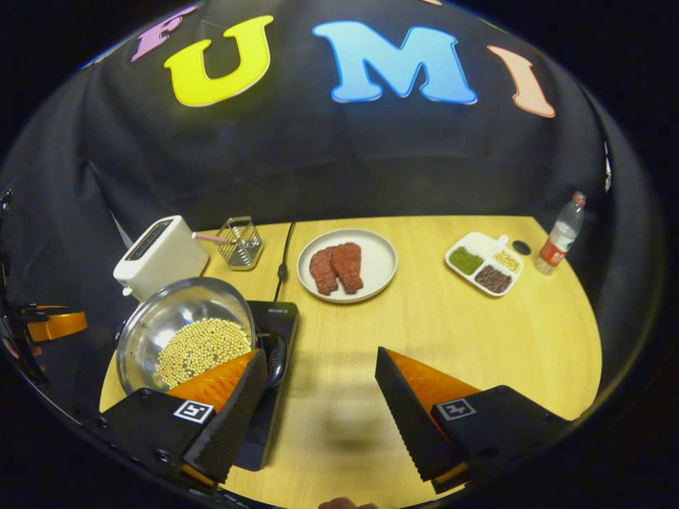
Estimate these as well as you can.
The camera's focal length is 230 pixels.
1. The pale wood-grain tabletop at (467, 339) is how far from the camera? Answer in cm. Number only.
32.1
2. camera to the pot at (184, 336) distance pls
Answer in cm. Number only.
29.5
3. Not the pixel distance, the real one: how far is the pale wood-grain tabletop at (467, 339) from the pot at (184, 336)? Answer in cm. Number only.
48.5
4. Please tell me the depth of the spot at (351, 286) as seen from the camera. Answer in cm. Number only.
42.1
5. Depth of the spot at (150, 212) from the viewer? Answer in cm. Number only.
58.3
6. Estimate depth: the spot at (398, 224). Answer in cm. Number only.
59.4
